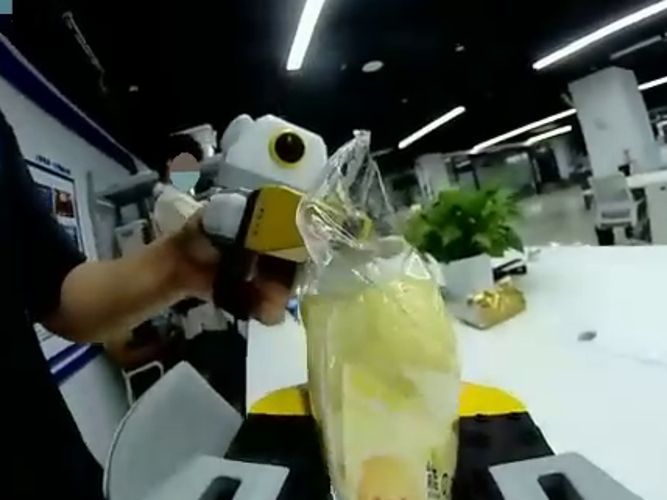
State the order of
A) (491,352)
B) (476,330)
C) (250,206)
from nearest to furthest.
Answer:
(250,206) < (491,352) < (476,330)

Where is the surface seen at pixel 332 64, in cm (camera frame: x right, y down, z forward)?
(-7.6, -206.5, 328.7)

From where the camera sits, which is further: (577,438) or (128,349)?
(128,349)

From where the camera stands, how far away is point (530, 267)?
0.962 metres

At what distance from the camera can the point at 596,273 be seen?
2.228ft

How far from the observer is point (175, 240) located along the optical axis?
0.244 meters

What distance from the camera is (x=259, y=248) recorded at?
13.0cm

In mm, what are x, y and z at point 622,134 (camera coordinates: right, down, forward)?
(4093, -1684, 3171)

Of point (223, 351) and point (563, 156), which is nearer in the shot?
point (223, 351)

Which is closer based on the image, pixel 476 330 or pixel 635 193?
pixel 476 330

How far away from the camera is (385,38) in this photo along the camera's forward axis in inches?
114.24

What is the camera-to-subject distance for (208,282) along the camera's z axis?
0.781 feet

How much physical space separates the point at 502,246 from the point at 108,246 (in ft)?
9.955

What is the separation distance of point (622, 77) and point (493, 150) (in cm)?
260.3

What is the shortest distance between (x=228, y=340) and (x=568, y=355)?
1133mm

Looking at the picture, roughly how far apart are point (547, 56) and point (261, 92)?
11.701 feet

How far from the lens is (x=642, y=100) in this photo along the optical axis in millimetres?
3010

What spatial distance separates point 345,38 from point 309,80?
2.574 ft

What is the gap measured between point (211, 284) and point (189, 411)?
36.2cm

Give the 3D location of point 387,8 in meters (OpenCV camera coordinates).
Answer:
(0.404, -2.243, 2.439)

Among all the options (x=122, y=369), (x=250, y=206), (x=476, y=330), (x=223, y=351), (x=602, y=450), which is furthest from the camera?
(x=122, y=369)

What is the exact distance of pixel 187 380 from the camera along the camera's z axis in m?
0.523

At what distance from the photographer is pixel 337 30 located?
270.7 centimetres
